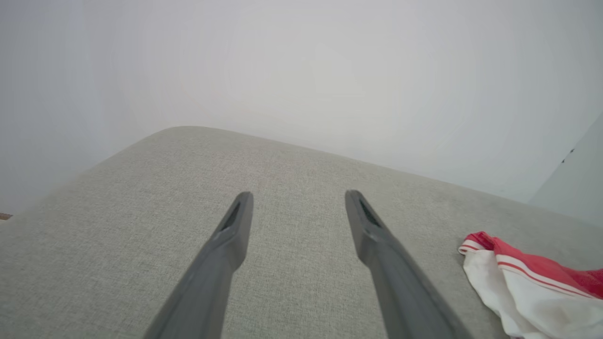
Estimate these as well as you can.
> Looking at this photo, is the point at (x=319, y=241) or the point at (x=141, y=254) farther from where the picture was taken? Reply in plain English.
Of the point at (x=319, y=241) and the point at (x=141, y=254), the one with the larger depth is the point at (x=319, y=241).
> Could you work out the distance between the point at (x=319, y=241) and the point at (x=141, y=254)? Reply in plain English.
The estimated distance from the point at (x=141, y=254) to the point at (x=319, y=241) is 17.7 cm.
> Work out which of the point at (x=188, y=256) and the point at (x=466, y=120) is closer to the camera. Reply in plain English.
Of the point at (x=188, y=256) and the point at (x=466, y=120), nearest the camera position is the point at (x=188, y=256).
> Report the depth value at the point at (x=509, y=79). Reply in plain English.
The range from the camera to the point at (x=509, y=79) is 55.3 cm.
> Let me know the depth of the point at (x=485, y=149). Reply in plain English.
The image puts the point at (x=485, y=149) at a depth of 64.1 cm.
